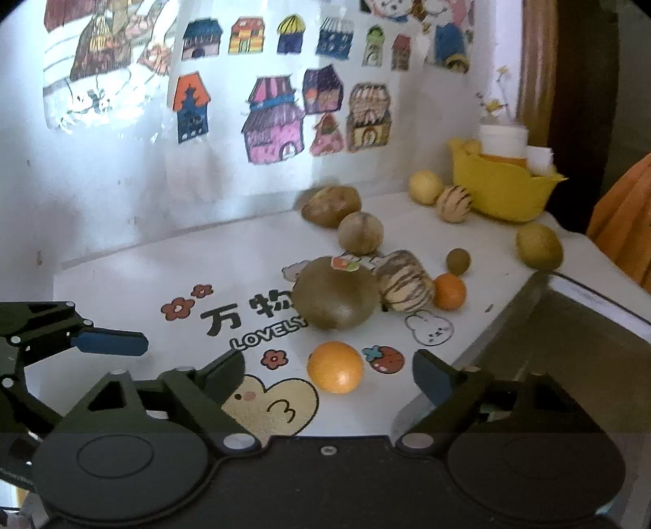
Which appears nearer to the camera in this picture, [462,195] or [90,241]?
[90,241]

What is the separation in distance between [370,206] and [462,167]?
164mm

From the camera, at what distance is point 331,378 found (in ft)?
0.586

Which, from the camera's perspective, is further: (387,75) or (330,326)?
(387,75)

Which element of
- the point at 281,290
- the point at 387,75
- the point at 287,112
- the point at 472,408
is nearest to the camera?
the point at 472,408

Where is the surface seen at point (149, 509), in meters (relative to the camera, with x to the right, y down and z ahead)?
(-0.028, 0.036, 0.031)

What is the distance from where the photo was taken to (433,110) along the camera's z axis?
43.6 cm

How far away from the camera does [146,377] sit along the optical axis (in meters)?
0.186

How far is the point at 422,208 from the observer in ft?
1.461

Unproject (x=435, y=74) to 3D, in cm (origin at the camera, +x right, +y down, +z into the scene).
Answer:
(17.6, -34.3, 39.6)

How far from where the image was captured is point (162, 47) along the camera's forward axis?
0.215 m

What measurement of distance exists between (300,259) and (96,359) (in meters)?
0.225

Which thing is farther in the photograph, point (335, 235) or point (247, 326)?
point (335, 235)

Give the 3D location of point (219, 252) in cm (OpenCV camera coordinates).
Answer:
(-12.3, -3.3, 32.4)

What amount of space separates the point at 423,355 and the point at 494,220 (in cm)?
40.7

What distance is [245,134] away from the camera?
0.322 m

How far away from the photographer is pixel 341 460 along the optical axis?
5.0cm

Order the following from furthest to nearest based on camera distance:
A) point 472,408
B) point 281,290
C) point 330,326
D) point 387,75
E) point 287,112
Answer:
point 387,75 > point 287,112 > point 281,290 > point 330,326 > point 472,408

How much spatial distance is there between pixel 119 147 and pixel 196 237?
0.493ft

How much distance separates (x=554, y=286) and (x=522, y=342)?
0.398ft

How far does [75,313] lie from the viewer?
0.167 metres

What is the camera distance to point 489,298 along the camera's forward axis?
274 millimetres

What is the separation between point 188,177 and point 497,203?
429 mm
